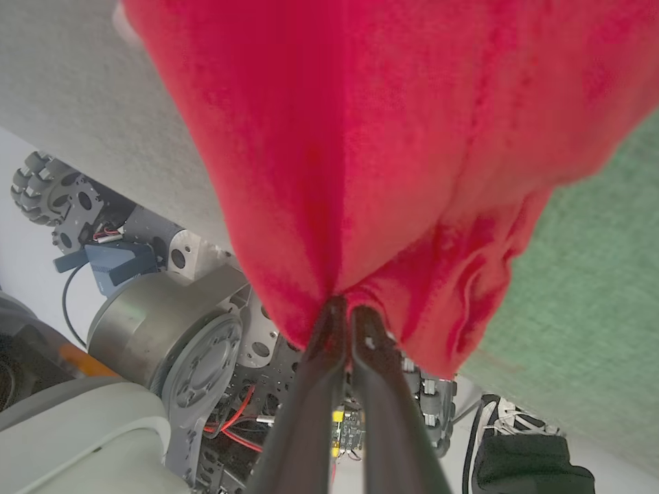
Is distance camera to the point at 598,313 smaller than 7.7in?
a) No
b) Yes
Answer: b
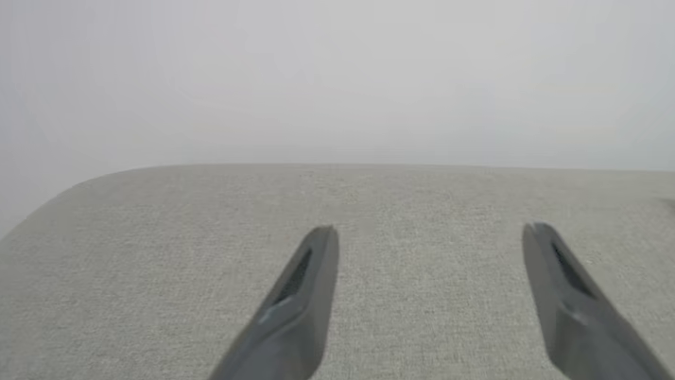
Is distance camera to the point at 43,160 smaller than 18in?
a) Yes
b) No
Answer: b
